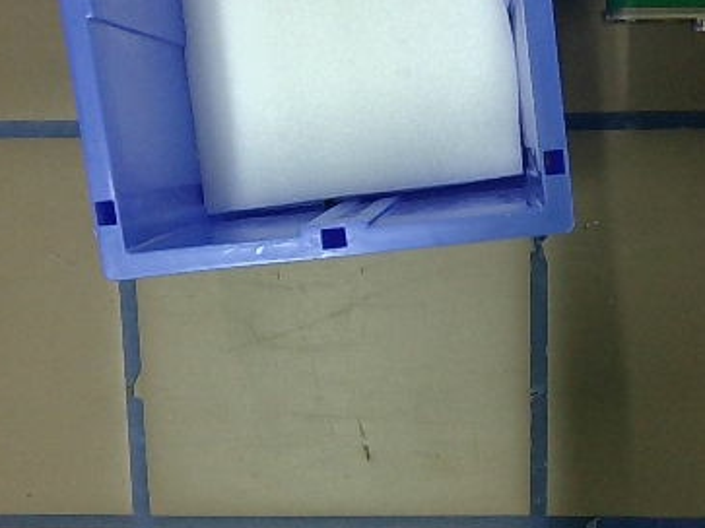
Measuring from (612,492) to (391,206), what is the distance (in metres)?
0.223

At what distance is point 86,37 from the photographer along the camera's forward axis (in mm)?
381

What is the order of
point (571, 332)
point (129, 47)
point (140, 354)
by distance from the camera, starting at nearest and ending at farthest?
point (129, 47), point (571, 332), point (140, 354)

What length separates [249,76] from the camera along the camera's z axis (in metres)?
0.476

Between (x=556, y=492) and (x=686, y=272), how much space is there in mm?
150

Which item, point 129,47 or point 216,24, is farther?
point 216,24

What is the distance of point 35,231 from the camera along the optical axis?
1.804ft

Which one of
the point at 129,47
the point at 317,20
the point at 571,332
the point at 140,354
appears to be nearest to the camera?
the point at 129,47

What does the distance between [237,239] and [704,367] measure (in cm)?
27.8

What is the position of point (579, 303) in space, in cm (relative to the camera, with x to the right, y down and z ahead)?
(13.0, 2.3, 50.4)

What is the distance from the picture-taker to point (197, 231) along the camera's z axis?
443 mm

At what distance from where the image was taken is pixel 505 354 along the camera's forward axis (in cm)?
51.5

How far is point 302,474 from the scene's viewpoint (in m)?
0.546

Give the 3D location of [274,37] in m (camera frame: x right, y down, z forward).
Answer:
(-0.039, -0.117, 0.472)

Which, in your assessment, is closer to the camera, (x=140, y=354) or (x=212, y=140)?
(x=212, y=140)

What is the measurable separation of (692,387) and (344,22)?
0.924 ft

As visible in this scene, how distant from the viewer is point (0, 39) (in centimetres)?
53.6

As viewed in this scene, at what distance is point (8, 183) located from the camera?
1.798ft

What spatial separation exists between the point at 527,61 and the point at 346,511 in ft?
0.996

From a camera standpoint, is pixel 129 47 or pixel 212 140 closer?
pixel 129 47

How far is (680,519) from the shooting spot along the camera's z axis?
0.513 meters

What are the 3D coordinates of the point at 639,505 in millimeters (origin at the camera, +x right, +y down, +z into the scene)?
(169, 143, 516)

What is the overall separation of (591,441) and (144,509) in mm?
274
